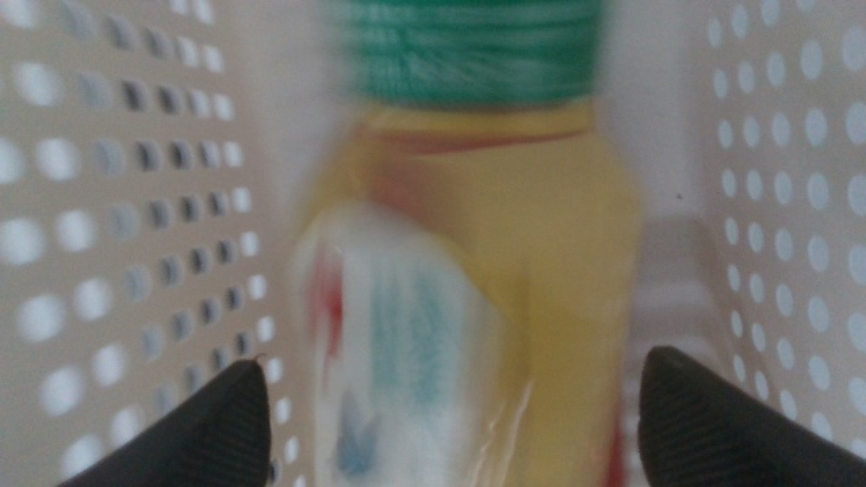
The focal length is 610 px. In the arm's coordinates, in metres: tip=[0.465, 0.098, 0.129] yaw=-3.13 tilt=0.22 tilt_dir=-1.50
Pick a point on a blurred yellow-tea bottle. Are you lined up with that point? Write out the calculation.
Blurred yellow-tea bottle: at (541, 272)
Where the gripper would land: (450, 303)
Offset right in the image ≈ 0.033 m
Offset up in the image ≈ 0.005 m
Image right, in the arm's axes = (cos(yaw), sin(yaw)) = (cos(-3.13), sin(-3.13)) = (-1.000, -0.012)
Image up, in the arm's axes = (-sin(yaw), cos(yaw)) = (0.012, -1.000)
Move = offset right · image right + offset up · image up = 0.033 · (-1.000, -0.012) + 0.005 · (0.012, -1.000) = (-0.033, -0.005) m
Target = tip + move = (0.465, 0.098) + (-0.033, -0.005) = (0.432, 0.093) m
Length of the move = √((-0.033)² + (-0.005)²) = 0.033 m
Lined up (within 0.02 m)? 0.033 ≥ 0.02, so no
